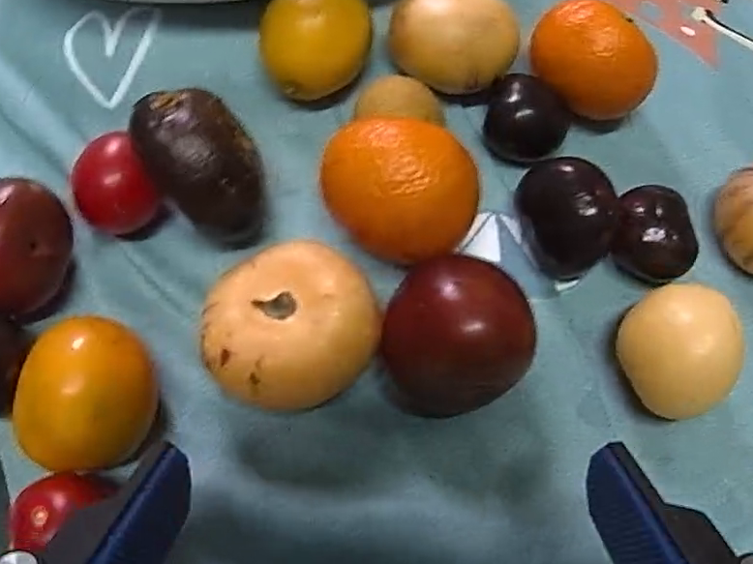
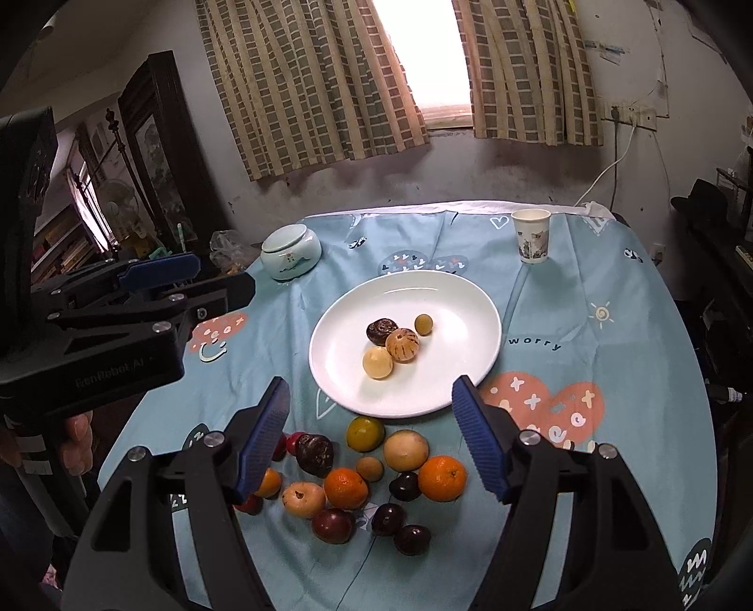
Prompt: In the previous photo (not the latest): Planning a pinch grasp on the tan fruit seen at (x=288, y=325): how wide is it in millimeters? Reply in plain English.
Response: Side to side, the width of the tan fruit seen at (x=288, y=325) is about 45 mm.

